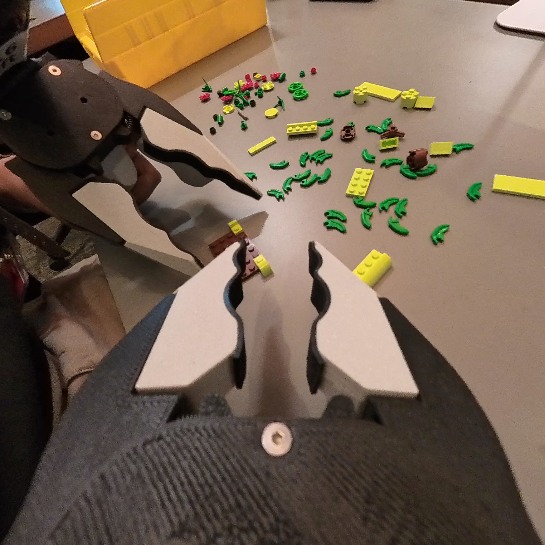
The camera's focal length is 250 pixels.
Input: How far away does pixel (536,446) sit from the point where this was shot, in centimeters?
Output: 11.8 centimeters
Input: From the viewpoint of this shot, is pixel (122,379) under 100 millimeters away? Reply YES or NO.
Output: YES
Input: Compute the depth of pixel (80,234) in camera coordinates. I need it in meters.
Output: 1.362 meters
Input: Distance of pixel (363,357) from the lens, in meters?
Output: 0.070 meters
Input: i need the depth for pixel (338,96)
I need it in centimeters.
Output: 28.7 centimeters
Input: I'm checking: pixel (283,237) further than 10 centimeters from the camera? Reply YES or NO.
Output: YES
